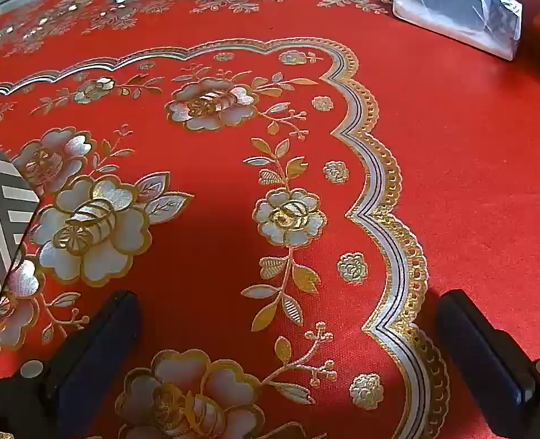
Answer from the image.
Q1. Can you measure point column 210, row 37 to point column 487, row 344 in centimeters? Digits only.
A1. 23.4

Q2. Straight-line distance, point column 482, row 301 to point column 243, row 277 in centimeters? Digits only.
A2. 9.0

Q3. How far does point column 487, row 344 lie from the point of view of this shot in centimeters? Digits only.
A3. 7.4

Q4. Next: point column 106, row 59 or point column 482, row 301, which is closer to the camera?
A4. point column 482, row 301

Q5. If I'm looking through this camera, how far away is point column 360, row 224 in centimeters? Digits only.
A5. 13.2

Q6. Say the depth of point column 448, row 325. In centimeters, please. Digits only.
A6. 9.8

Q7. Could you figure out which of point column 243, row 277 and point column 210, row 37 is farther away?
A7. point column 210, row 37

